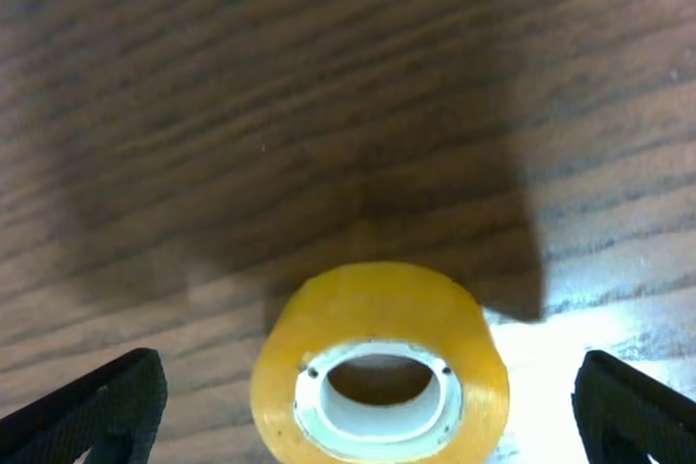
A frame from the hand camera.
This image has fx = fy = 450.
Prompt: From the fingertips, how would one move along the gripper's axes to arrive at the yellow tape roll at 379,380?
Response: 4 mm to the right, 16 mm down, 14 mm forward

